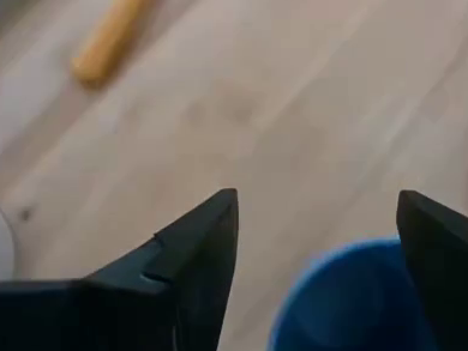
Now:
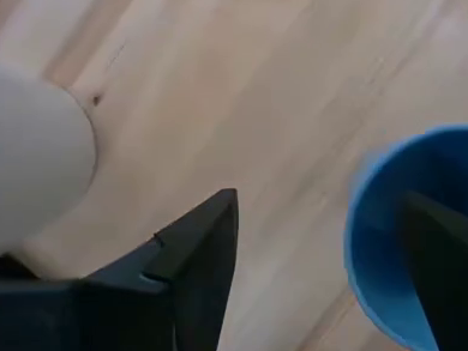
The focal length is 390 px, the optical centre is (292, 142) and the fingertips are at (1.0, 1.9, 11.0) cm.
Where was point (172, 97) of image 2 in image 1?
[112, 215]
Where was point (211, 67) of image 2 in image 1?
[160, 186]
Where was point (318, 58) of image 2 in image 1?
[274, 184]
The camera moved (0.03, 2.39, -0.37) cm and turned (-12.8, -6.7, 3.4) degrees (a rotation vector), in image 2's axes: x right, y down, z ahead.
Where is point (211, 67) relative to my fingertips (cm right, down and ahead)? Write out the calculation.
Same point in image 1: (160, 186)
Lens distortion: small
With the camera's turn undone = (160, 186) rotated by (12.8, 6.7, -3.4) degrees = (210, 105)
Parallax in y = 105 - 67 = 38 px
Pixels from centre = 105 - 142 = -37 px
Depth = (focal length × move down - pixels from centre × move ahead) / parallax = (390 × 2.39 - (-37) × (-0.37)) / 38 = (932.1 - 13.69) / 38 = 918.41 / 38 = 24.2 cm
Right of the camera = (x - centre x) × depth / focal length = (211 - 292) × 24.2 / 390 = -5.0 cm
Down from the camera = (y - centre y) × depth / focal length = (67 - 142) × 24.2 / 390 = -4.7 cm
From the fingertips = (right, down, depth) - fingertips = (-5.0, -4.7, 24.2) - (1.0, 1.9, 11.0) = (-6.0, -6.6, 13.2) cm
Between the fingers? no
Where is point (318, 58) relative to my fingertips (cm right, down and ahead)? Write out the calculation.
Same point in image 1: (274, 184)
Lens distortion: small
With the camera's turn undone = (274, 184) rotated by (12.8, 6.7, -3.4) degrees = (320, 96)
Parallax in y = 96 - 58 = 38 px
Pixels from centre = 96 - 142 = -46 px
Depth = (focal length × move down - pixels from centre × move ahead) / parallax = (390 × 2.39 - (-46) × (-0.37)) / 38 = (932.1 - 17.02) / 38 = 915.08 / 38 = 24.1 cm
Right of the camera = (x - centre x) × depth / focal length = (318 - 292) × 24.1 / 390 = 1.6 cm
Down from the camera = (y - centre y) × depth / focal length = (58 - 142) × 24.1 / 390 = -5.2 cm
From the fingertips = (right, down, depth) - fingertips = (1.6, -5.2, 24.1) - (1.0, 1.9, 11.0) = (0.6, -7.1, 13.1) cm
Between the fingers? no
